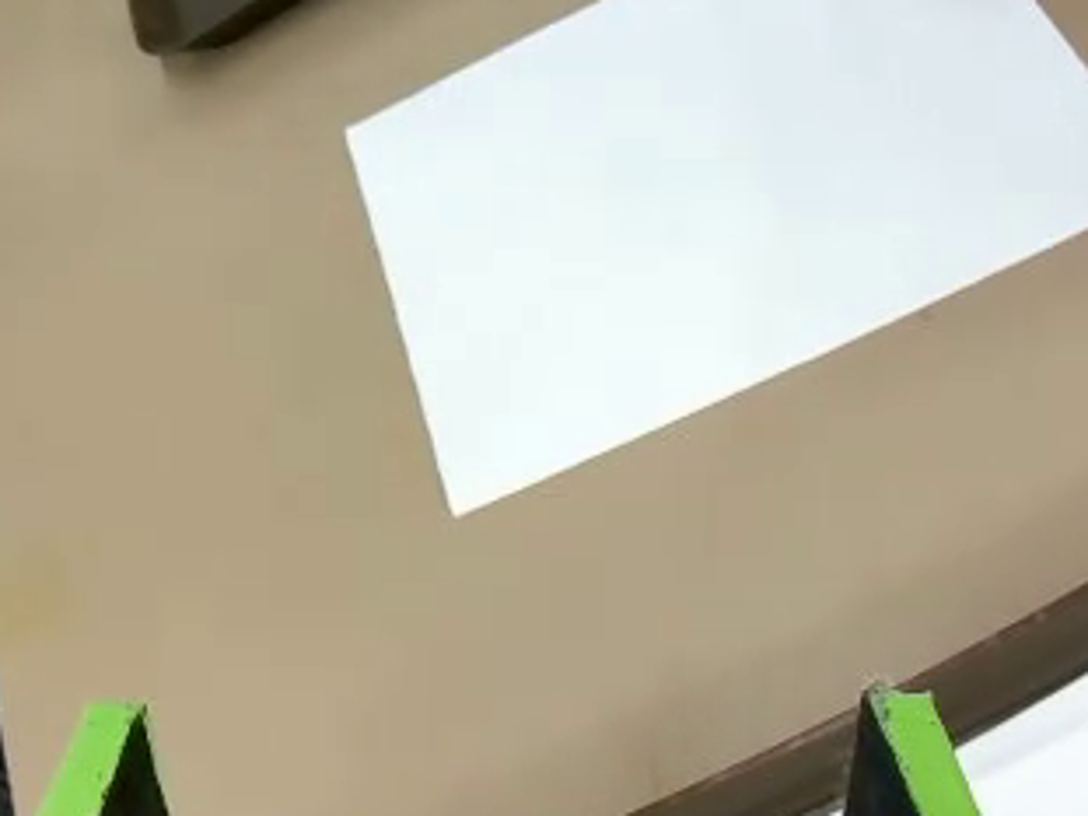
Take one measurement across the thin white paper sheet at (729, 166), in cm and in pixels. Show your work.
True size ≈ 29.7 cm
Edges: (399, 322), (1045, 18)
Size in the image = √((1045 − 399)² + (322 − 18)²) = 714 px
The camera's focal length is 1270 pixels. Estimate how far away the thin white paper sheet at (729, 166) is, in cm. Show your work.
Distance from the camera = focal length × true size / size in the image = 1270 × 29.7 / 714 = 52.8 cm
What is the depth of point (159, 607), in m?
0.510
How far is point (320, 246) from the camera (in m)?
0.564
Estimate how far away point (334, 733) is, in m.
0.455
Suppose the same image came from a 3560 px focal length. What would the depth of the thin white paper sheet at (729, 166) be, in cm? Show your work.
Distance from the camera = focal length × true size / size in the image = 3560 × 29.7 / 714 = 148.1 cm
